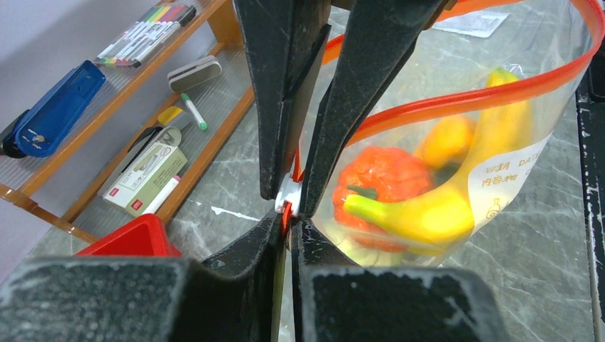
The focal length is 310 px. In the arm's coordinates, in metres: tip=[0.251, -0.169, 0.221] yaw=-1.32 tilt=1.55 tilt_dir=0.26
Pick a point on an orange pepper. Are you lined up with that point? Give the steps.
Orange pepper: pixel (385, 171)
Where the gripper would land if lowered vertically: (354, 314)
Error right in the picture ≈ 0.051 m
Error up in the picture ≈ 0.057 m
Picture right, in the arm's axes = (cos(yaw), sin(yaw)) = (cos(-1.32), sin(-1.32)) = (0.248, -0.969)
Picture up, in the arm's axes = (-sin(yaw), cos(yaw)) = (0.969, 0.248)
Move = error right × picture right + error up × picture up = 0.051 × (0.248, -0.969) + 0.057 × (0.969, 0.248) = (0.068, -0.035) m
New position = tip + move = (0.251, -0.169) + (0.068, -0.035) = (0.319, -0.204) m
Length of the move = √(0.068² + (-0.035)²) = 0.076 m
Lined up (within 0.02 m)? 0.076 ≥ 0.02, so no
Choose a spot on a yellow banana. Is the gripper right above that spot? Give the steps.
Yellow banana: pixel (431, 220)
Where the gripper would land if lowered vertically: (354, 314)
Error right in the picture ≈ 0.071 m
Error up in the picture ≈ 0.010 m
Picture right, in the arm's axes = (cos(yaw), sin(yaw)) = (cos(-1.32), sin(-1.32)) = (0.248, -0.969)
Picture up, in the arm's axes = (-sin(yaw), cos(yaw)) = (0.969, 0.248)
Move = error right × picture right + error up × picture up = 0.071 × (0.248, -0.969) + 0.010 × (0.969, 0.248) = (0.027, -0.066) m
New position = tip + move = (0.251, -0.169) + (0.027, -0.066) = (0.278, -0.235) m
Length of the move = √(0.027² + (-0.066)²) = 0.071 m
Lined up (within 0.02 m)? 0.071 ≥ 0.02, so no
